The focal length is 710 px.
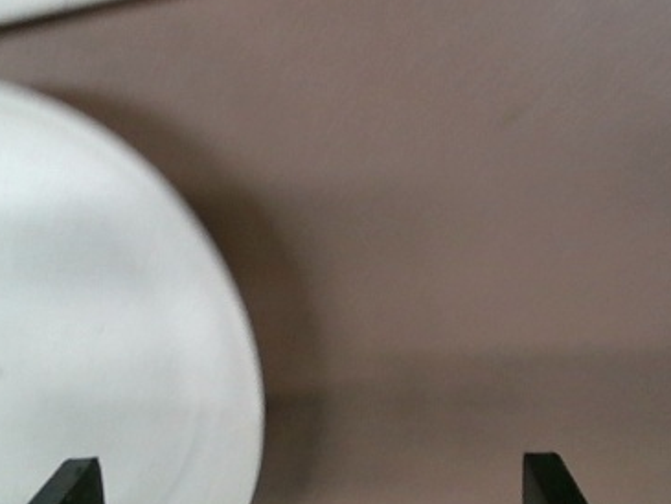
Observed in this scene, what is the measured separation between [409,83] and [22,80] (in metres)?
0.124

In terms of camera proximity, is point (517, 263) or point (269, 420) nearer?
point (517, 263)

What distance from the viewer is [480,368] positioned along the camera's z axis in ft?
0.759

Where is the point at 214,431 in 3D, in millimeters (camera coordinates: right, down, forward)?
(-39, 58, 235)

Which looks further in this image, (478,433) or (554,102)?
(478,433)

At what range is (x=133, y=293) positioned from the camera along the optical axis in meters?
0.236

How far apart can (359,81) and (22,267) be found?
128 mm

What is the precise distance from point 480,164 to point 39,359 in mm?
162

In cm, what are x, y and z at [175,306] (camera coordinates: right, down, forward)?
(-5.1, 1.7, 23.3)

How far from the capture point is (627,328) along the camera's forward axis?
0.727ft

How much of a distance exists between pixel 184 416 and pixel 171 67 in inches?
4.47

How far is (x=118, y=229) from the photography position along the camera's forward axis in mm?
231

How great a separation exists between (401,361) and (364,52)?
0.326ft

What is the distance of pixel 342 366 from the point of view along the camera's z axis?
0.779 feet

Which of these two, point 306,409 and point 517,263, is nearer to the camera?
point 517,263

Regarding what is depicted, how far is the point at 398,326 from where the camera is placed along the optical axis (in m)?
0.232

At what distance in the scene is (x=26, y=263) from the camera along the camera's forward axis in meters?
0.240

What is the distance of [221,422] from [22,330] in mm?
76

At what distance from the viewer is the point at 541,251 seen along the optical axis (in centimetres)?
22.0

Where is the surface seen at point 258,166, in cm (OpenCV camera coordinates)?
(-2.4, -2.7, 22.6)

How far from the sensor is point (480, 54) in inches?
8.24
